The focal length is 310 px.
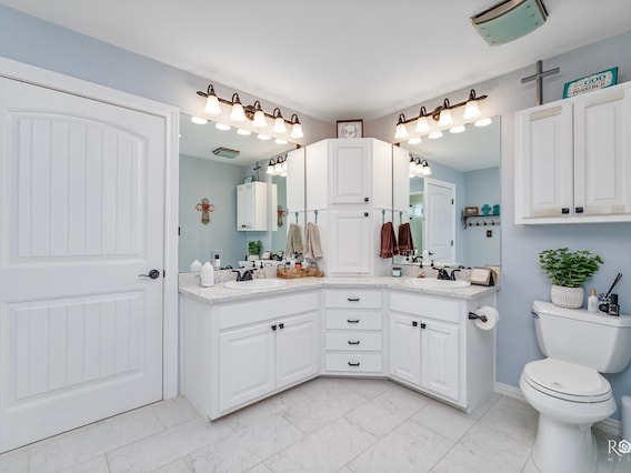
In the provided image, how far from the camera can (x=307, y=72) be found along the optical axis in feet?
7.61

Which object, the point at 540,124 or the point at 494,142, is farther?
the point at 494,142

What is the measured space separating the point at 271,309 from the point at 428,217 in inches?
63.7

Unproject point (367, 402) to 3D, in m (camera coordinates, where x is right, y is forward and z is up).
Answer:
(0.37, 2.17, -1.18)

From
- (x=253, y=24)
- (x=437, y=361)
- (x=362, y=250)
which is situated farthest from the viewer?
(x=362, y=250)

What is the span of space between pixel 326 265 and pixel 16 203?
7.14 ft

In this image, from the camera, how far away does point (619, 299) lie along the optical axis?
1.88 m

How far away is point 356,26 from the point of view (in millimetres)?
1819

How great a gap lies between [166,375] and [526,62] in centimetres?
340

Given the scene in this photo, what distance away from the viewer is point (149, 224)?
6.88 feet

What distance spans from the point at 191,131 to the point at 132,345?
5.23 ft

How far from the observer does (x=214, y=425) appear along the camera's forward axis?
1.89 metres

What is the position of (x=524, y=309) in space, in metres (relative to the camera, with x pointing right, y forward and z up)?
(1.52, 2.24, -0.53)

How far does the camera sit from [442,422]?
1951 mm

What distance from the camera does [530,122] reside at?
81.1 inches

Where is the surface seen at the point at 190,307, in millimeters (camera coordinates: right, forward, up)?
(-877, 2124, -495)

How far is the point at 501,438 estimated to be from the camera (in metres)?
1.81

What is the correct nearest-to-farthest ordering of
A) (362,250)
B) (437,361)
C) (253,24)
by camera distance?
1. (253,24)
2. (437,361)
3. (362,250)

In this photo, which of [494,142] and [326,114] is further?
[326,114]

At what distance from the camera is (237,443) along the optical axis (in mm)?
1732

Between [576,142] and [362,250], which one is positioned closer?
[576,142]

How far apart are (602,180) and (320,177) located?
1963 millimetres

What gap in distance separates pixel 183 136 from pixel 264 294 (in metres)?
1.34
